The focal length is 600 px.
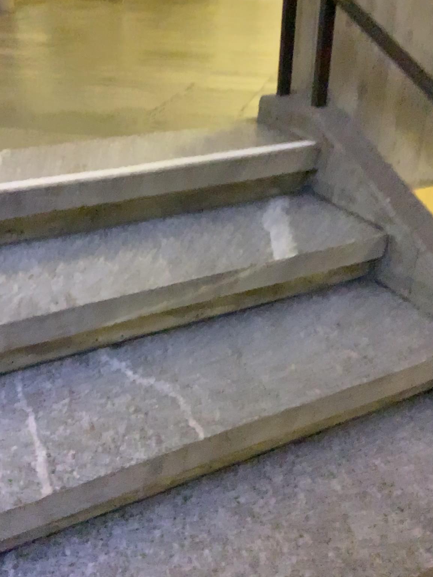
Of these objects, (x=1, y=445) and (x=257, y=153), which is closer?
(x=1, y=445)

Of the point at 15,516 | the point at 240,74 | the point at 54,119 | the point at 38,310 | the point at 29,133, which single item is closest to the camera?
the point at 15,516

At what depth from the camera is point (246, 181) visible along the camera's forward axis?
177cm

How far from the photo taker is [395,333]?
1451 mm

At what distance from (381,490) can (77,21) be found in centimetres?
448

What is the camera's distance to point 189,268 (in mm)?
1399

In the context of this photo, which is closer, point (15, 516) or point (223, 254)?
point (15, 516)

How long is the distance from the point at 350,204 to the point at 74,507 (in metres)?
1.10

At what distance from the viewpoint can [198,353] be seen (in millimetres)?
1365

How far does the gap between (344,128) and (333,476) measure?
1021 mm

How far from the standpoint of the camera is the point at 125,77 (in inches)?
108

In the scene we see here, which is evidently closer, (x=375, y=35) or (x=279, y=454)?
(x=279, y=454)

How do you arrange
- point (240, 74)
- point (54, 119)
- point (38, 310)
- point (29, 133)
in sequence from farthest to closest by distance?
point (240, 74)
point (54, 119)
point (29, 133)
point (38, 310)

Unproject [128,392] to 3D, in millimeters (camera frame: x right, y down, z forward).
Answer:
(-181, 213, 1238)

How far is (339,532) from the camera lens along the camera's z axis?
1.13m

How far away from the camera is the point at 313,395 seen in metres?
1.26

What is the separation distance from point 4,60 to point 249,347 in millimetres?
2499

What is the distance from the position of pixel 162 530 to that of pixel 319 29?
5.37ft

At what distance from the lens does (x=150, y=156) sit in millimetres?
1646

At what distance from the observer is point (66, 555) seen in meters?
1.08

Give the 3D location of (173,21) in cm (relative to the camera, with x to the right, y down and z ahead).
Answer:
(-34, -209, 464)

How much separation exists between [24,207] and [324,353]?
791mm

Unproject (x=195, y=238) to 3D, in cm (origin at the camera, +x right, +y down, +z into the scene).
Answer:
(-5, -13, 155)
